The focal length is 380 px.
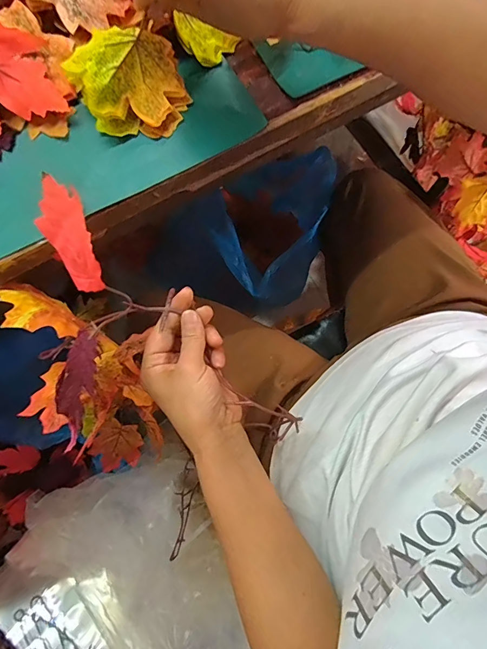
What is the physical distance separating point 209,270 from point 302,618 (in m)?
0.87

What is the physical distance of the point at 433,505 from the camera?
240 mm

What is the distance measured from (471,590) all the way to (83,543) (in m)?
0.68

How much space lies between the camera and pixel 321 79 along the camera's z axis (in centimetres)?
36.3

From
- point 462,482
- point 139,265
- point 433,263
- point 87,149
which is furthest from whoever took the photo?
point 139,265

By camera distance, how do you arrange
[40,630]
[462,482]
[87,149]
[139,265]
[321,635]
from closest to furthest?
[462,482] → [321,635] → [87,149] → [40,630] → [139,265]

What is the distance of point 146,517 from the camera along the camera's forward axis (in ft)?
2.27

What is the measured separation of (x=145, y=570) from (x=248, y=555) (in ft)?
1.64

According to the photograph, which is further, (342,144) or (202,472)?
(342,144)

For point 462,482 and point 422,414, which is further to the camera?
point 422,414

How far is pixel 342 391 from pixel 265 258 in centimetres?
63.5

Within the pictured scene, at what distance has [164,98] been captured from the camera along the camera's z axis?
33.6 cm

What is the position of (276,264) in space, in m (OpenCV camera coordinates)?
(0.060, -0.109, 0.687)

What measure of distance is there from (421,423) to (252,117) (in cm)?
29.9

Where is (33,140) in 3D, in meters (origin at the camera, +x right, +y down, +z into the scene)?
(-0.192, -0.168, 0.345)

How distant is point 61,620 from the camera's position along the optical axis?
77.5cm

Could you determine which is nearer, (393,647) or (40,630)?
(393,647)

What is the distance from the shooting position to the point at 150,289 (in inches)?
41.70

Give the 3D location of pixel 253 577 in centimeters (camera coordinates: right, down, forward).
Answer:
(0.8, 20.0, 29.7)

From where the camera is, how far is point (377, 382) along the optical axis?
14.53 inches

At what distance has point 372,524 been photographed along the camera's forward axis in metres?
0.26

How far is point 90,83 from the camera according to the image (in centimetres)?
31.1

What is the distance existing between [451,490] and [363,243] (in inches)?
16.87
